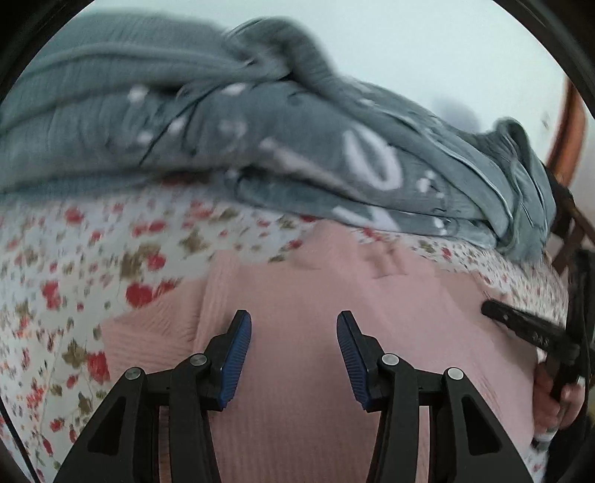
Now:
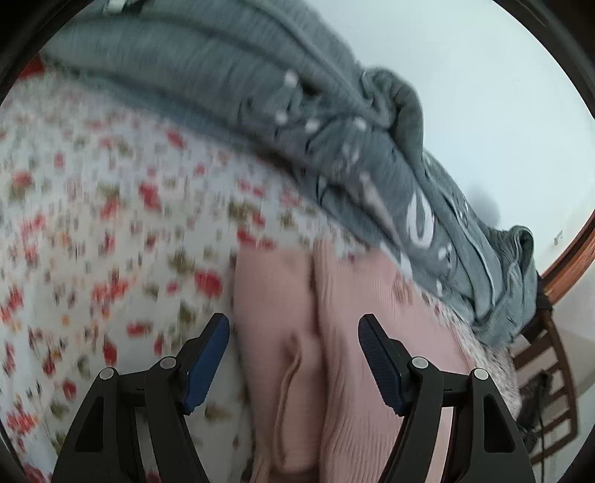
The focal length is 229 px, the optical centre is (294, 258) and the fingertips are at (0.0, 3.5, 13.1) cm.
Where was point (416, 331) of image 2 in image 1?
[410, 300]
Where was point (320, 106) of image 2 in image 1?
[182, 99]
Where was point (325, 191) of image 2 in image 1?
[239, 181]
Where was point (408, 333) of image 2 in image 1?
[395, 310]
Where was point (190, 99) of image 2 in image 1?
[70, 170]
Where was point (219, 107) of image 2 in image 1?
[89, 164]
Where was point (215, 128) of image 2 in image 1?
[106, 182]
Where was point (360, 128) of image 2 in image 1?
[232, 93]
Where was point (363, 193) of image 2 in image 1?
[278, 161]
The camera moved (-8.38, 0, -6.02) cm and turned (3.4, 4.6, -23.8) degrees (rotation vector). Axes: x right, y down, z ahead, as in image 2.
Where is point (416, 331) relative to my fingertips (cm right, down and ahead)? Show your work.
In image 1: (410, 300)
Lens distortion: too large to triangulate
Depth ≈ 24.4 cm
Right of the camera ≈ 15.2 cm
Down from the camera ≈ 9.1 cm
From the fingertips = (right, down, depth) - fingertips = (15.2, 9.1, 24.4) - (0.0, 3.5, 13.1) = (15.2, 5.6, 11.3) cm
Between the fingers? no
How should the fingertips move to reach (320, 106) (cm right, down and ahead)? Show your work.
In image 1: (182, 99)
Lens distortion: too large to triangulate
Depth ≈ 22.3 cm
Right of the camera ≈ 3.1 cm
Down from the camera ≈ -17.7 cm
From the fingertips = (right, down, depth) - fingertips = (3.1, -17.7, 22.3) - (0.0, 3.5, 13.1) = (3.1, -21.2, 9.2) cm
Between the fingers? no
